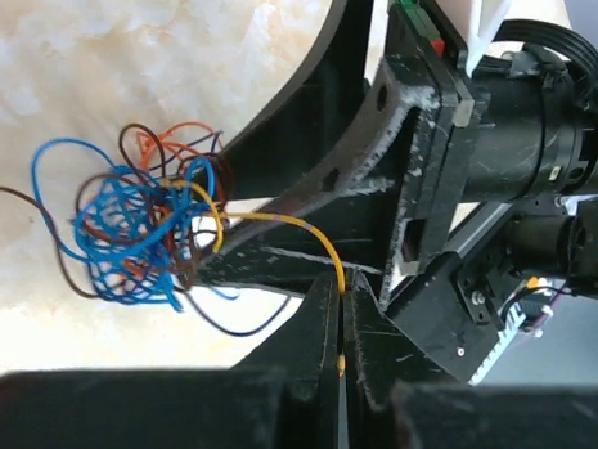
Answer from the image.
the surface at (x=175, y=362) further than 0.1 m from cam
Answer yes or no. yes
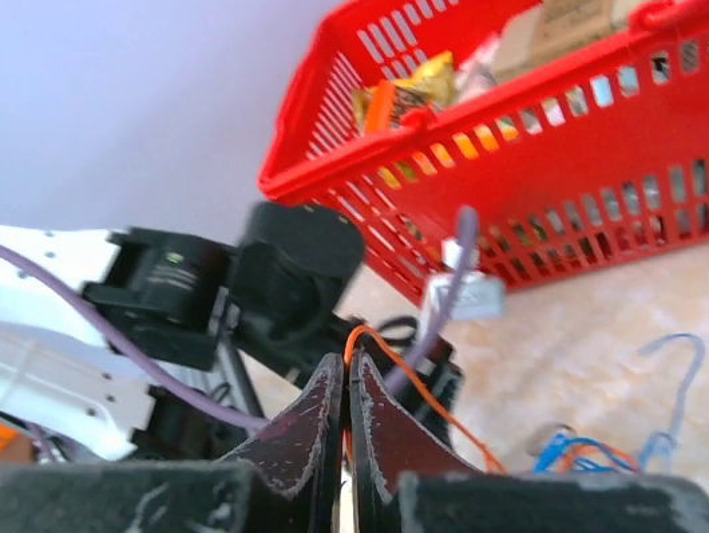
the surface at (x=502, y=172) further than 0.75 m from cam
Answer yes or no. no
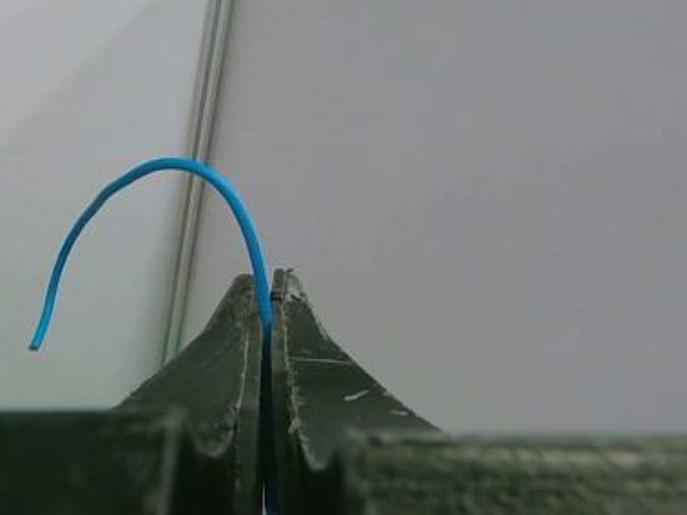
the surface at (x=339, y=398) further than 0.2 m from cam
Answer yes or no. no
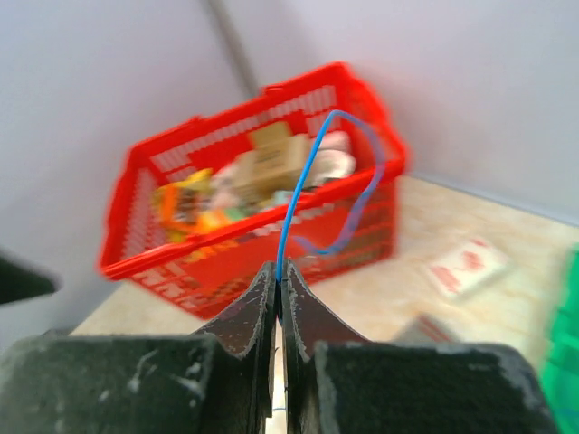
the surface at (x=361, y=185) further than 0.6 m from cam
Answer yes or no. no
